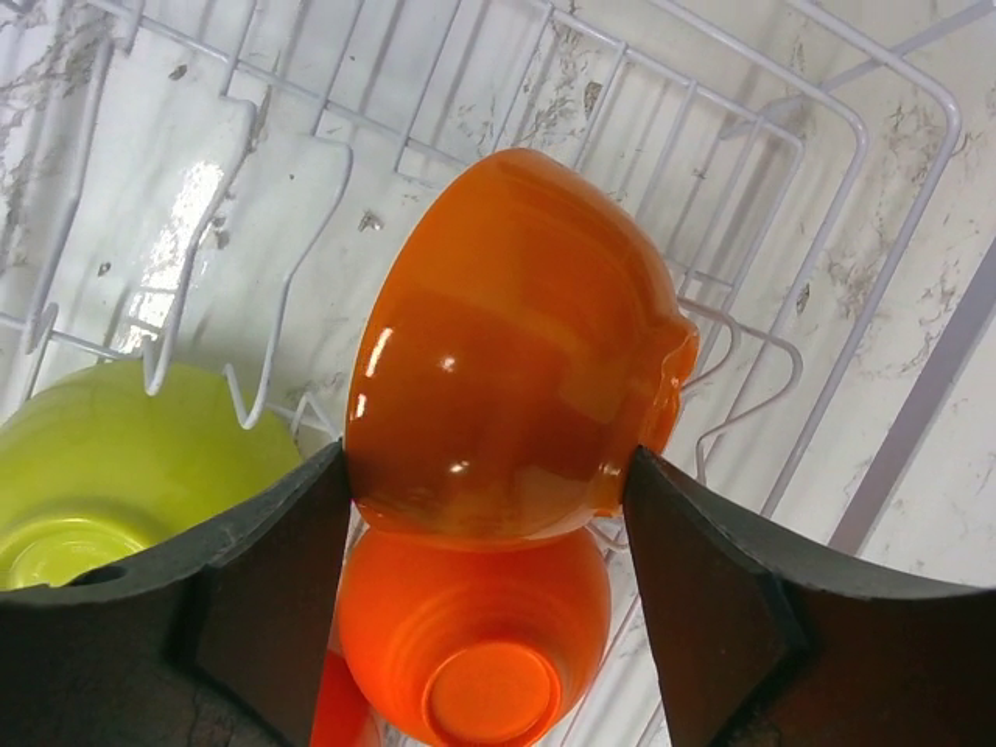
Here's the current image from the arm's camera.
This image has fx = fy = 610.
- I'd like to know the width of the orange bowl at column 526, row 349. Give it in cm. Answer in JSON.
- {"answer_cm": 7.6}
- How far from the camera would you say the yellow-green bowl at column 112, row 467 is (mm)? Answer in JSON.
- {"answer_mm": 166}
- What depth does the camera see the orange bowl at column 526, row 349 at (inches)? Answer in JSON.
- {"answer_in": 5.0}
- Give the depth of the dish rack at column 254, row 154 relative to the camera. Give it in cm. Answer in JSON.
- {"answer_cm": 22.9}
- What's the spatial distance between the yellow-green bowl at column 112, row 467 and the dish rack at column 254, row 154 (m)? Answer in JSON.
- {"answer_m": 0.126}
